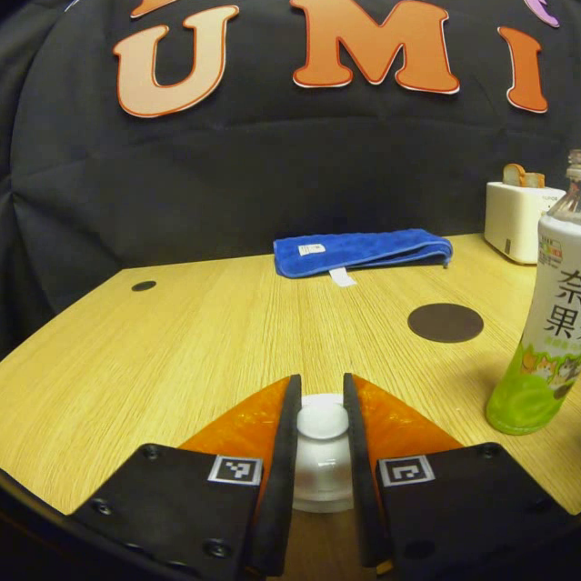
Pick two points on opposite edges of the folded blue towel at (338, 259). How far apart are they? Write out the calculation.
Real span: about 34.2 cm
Endpoints: (275, 263), (452, 253)
Span in pixels = sqrt((452 - 275)^2 + (263 - 253)^2) = 177 px
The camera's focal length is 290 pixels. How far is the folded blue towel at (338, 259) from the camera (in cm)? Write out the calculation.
Depth = focal length * real span / span in pixels = 290 * 34.2 / 177 = 56.0 cm
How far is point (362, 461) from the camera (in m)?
0.072
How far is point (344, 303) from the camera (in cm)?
42.3
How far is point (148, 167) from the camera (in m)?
0.526
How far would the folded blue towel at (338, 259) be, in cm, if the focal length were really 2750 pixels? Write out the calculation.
Depth = focal length * real span / span in pixels = 2750 * 34.2 / 177 = 531.4 cm
